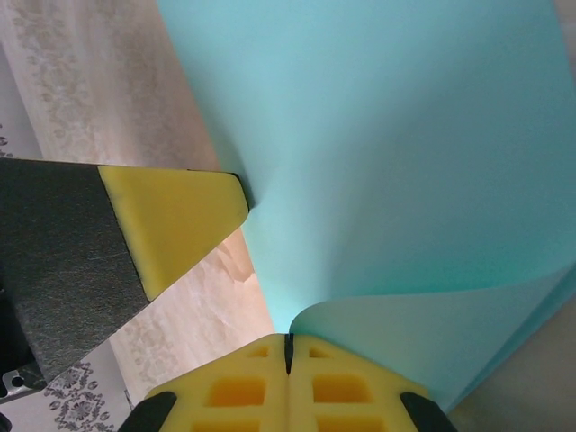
<question>To line the hand up with the sheet at (388, 135), how far left or right, and how far up or down? A rough figure will do.</question>
<answer>right by 1 inch and up by 2 inches</answer>
